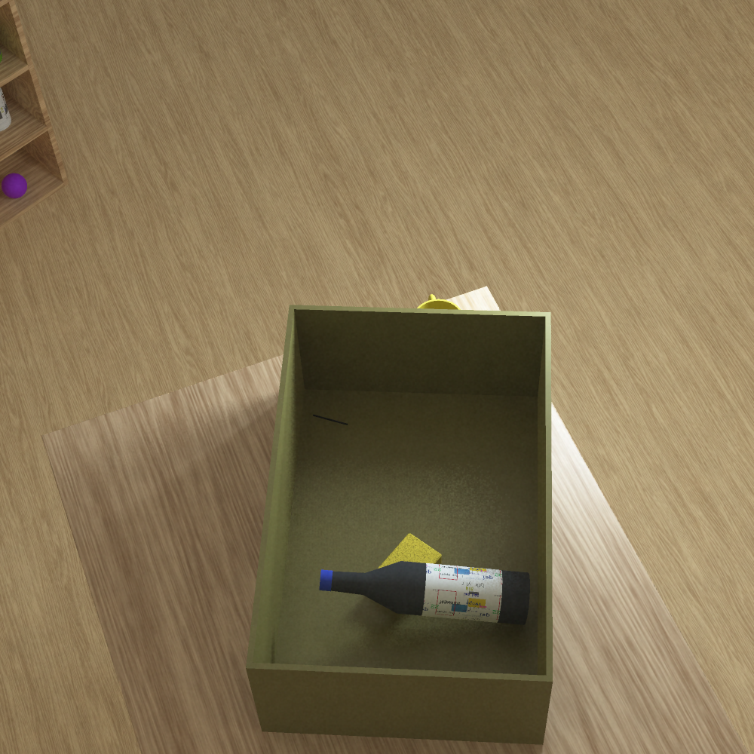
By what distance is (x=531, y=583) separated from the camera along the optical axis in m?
2.261

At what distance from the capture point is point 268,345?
3697 millimetres

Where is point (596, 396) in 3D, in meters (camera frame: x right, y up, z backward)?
(0.524, -0.046, -3.579)

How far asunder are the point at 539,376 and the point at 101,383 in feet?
5.093

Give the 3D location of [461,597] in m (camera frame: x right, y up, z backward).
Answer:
(0.120, -0.315, -2.145)

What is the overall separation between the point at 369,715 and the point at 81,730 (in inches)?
49.66

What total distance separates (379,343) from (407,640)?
0.467 metres

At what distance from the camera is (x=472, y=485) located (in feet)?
7.751

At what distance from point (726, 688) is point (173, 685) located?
4.659 ft

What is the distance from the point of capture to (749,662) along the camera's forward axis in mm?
3179

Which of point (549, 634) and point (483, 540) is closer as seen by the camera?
point (549, 634)

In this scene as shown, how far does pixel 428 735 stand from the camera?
2.118 m

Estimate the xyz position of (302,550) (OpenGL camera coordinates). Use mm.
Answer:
(-114, -266, -2307)

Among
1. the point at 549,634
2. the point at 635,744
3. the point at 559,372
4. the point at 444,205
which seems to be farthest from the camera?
the point at 444,205

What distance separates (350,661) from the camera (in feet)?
7.213

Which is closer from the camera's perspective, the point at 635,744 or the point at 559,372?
the point at 635,744

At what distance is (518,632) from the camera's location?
2.216 meters

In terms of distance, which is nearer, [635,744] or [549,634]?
[549,634]

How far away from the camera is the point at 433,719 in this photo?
6.787 ft

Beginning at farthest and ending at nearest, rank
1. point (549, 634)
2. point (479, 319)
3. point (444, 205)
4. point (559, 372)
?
1. point (444, 205)
2. point (559, 372)
3. point (479, 319)
4. point (549, 634)

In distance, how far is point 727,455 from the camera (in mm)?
3472

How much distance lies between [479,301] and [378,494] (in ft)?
1.374

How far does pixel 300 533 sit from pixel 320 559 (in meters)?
0.056
